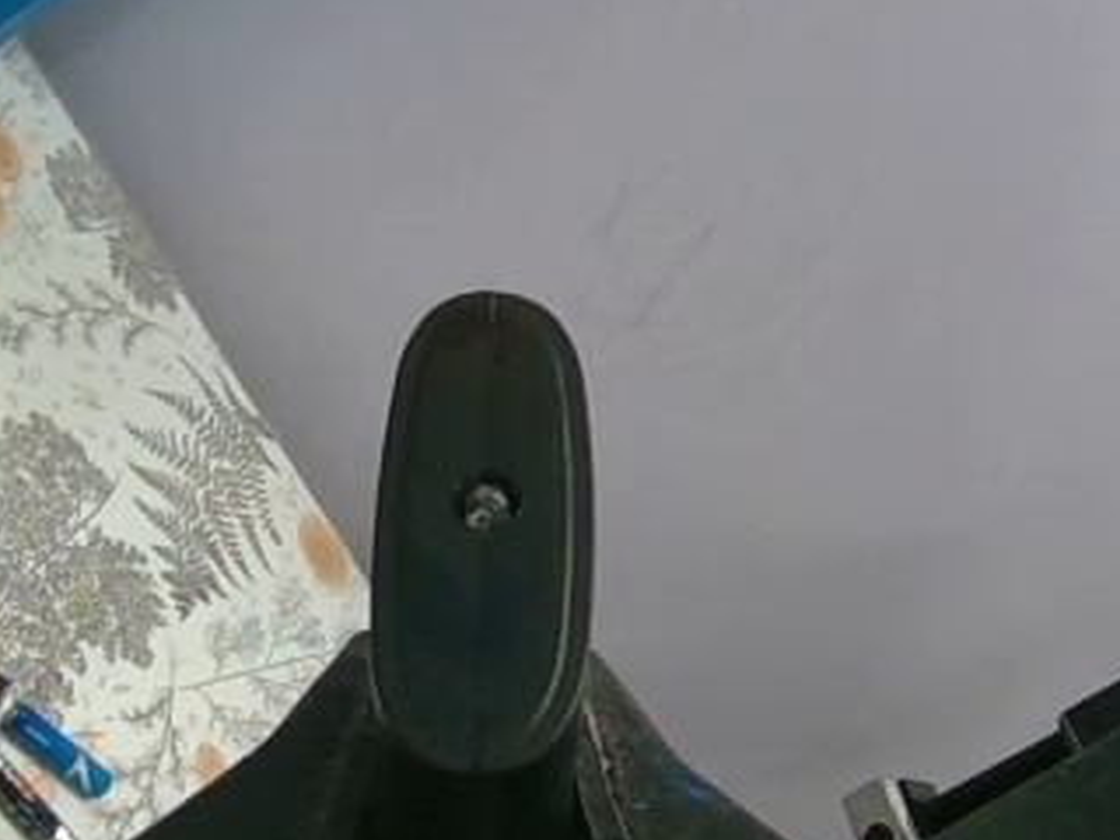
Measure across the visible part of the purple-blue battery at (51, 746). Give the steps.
Actual size ≈ 4.2 cm
Endpoints: (12, 714), (106, 792)
Size in pixels = √((106 - 12)² + (792 - 714)²) = 122 px
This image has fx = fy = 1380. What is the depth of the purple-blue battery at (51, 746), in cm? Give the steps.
Distance = focal length · actual size / size in pixels = 1380 · 4.2 / 122 = 47.5 cm
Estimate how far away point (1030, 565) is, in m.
0.702
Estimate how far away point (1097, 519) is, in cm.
68.6
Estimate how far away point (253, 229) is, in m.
0.700
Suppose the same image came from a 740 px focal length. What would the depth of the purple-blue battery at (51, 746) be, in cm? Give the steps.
Distance = focal length · actual size / size in pixels = 740 · 4.2 / 122 = 25.5 cm
